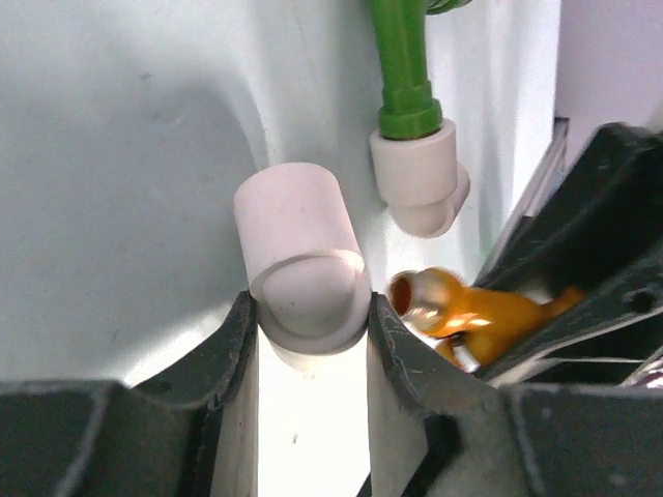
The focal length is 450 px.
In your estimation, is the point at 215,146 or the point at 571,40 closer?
the point at 215,146

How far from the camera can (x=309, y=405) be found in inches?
8.06

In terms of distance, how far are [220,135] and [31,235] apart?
2.35 inches

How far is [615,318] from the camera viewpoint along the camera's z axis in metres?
0.170

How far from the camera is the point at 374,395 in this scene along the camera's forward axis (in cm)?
11.8

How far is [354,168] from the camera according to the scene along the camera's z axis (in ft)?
0.661

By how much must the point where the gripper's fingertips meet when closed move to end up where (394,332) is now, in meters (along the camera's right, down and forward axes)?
(0.019, 0.002, -0.041)

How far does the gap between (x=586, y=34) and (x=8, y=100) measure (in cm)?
62.6

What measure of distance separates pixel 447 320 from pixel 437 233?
5.7 centimetres

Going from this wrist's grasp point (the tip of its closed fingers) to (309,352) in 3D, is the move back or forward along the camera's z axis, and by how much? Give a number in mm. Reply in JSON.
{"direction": "back", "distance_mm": 19}

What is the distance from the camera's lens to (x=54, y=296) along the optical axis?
10.4cm

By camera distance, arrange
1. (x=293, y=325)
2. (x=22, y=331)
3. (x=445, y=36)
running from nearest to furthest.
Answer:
(x=22, y=331) → (x=293, y=325) → (x=445, y=36)

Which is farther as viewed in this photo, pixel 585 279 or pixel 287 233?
pixel 585 279

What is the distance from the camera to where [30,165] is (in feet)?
0.312

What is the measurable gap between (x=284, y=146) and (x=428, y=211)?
77 millimetres

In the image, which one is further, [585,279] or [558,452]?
[585,279]

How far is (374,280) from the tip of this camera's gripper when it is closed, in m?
0.091

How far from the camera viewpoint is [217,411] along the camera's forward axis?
0.068 metres

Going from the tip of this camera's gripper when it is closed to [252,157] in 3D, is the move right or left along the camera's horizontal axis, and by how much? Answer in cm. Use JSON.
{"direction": "left", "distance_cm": 2.2}

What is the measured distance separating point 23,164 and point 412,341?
94 millimetres

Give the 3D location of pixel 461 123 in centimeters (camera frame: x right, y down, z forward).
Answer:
(8.7, -8.4, 30.0)

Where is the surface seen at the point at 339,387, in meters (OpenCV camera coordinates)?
(0.004, 0.070, 0.225)

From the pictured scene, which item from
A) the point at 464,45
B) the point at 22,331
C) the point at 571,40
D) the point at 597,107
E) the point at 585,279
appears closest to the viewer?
the point at 22,331

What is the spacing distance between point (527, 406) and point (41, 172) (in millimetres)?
105

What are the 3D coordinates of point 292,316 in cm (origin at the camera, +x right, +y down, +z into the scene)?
(-1.1, 1.9, 12.4)

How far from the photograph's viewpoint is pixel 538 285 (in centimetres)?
20.9

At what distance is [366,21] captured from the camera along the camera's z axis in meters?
0.189
